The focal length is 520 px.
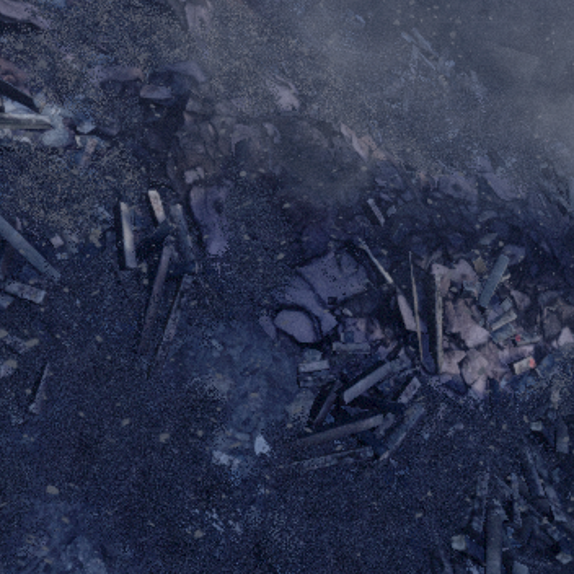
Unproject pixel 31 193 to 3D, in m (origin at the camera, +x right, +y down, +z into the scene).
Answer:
(-3.73, -1.35, 7.36)

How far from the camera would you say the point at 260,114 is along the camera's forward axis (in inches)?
394

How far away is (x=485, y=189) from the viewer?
12.1 meters

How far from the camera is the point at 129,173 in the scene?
7988mm

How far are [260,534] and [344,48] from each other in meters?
10.6

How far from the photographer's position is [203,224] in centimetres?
827

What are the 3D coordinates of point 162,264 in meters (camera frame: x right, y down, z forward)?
(-1.84, -0.30, 7.50)

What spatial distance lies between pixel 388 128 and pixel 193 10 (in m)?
4.63

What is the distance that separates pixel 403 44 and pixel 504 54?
2.78 metres

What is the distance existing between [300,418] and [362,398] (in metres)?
1.06

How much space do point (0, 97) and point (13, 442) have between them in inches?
211

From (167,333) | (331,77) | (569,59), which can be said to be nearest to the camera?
(167,333)

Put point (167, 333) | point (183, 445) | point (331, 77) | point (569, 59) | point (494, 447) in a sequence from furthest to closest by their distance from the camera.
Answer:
point (569, 59)
point (331, 77)
point (494, 447)
point (167, 333)
point (183, 445)

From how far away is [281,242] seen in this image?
29.5 ft

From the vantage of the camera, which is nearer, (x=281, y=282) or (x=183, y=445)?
(x=183, y=445)

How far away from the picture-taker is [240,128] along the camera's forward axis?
9.50 metres

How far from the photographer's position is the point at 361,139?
10.9 m

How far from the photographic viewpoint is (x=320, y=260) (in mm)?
9155

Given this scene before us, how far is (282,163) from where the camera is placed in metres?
9.65

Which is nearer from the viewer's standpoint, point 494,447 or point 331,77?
point 494,447

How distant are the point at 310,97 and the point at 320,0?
10.1 ft

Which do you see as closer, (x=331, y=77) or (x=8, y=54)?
(x=8, y=54)

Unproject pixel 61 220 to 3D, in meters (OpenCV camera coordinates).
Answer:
(-3.35, -0.96, 7.49)
